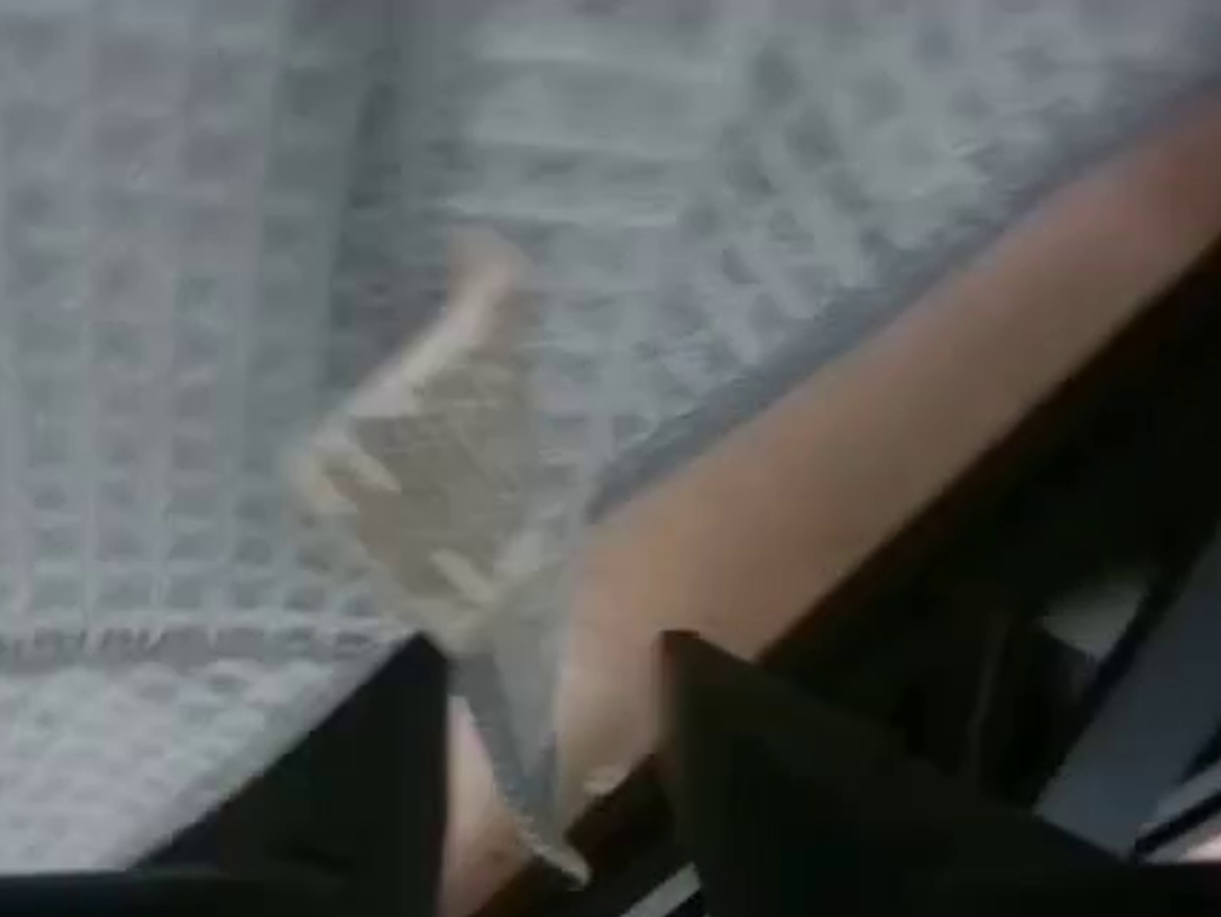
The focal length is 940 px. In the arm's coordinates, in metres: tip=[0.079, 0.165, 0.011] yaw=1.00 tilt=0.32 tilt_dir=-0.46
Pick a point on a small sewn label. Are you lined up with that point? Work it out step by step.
Small sewn label: pixel (434, 488)
Going straight down, the gripper lands at: (566, 600)
Error right in the image ~ -0.017 m
Error up in the image ~ 0.017 m
Image right, in the arm's axes = (cos(yaw), sin(yaw)) = (cos(1.00), sin(1.00)) = (0.540, 0.841)
Image up, in the arm's axes = (-sin(yaw), cos(yaw)) = (-0.841, 0.540)
Move = error right * image right + error up * image up = -0.017 * (0.540, 0.841) + 0.017 * (-0.841, 0.540) = (-0.023, -0.005) m
Goal = tip + move = (0.079, 0.165) + (-0.023, -0.005) = (0.056, 0.160) m
Length of the move = sqrt((-0.023)**2 + (-0.005)**2) = 0.024 m
Lined up (within 0.02 m)? 0.024 >= 0.02, so no
